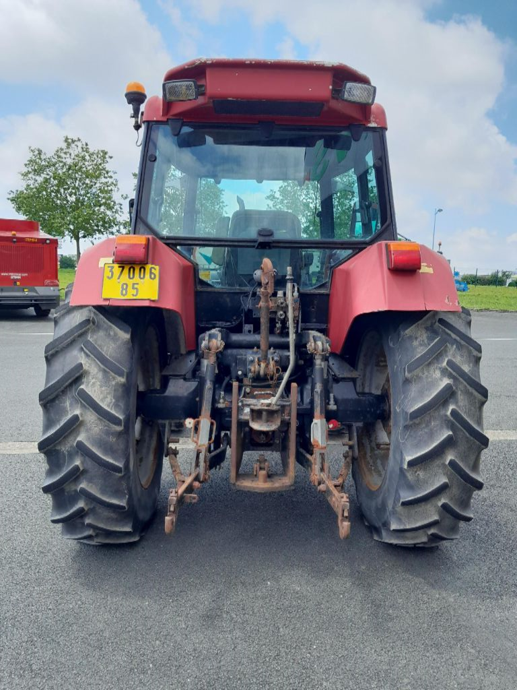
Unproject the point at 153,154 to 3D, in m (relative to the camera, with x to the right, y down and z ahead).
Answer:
(-0.63, -1.15, 3.42)

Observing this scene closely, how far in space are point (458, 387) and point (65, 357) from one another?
186cm

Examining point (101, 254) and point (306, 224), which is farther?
point (306, 224)

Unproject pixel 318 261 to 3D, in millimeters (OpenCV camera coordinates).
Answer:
(363, -506, 3443)

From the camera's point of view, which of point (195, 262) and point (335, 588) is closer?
point (335, 588)

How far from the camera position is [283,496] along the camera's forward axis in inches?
148

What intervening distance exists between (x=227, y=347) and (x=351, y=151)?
1.44 meters

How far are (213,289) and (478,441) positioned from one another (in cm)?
168

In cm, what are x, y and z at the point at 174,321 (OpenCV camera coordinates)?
(-46, -13, 312)

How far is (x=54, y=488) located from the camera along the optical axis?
265cm

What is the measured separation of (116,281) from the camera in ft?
8.82

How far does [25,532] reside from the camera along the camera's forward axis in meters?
3.20

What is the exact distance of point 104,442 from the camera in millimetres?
2615

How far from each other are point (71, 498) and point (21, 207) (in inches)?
1170

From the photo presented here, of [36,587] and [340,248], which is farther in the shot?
[340,248]

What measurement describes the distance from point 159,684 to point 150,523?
1.23 metres

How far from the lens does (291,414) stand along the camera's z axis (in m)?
2.83

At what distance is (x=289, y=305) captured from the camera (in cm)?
287

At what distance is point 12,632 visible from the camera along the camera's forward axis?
91.0 inches

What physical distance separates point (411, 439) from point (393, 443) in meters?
0.14

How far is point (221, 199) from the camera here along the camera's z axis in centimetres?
346
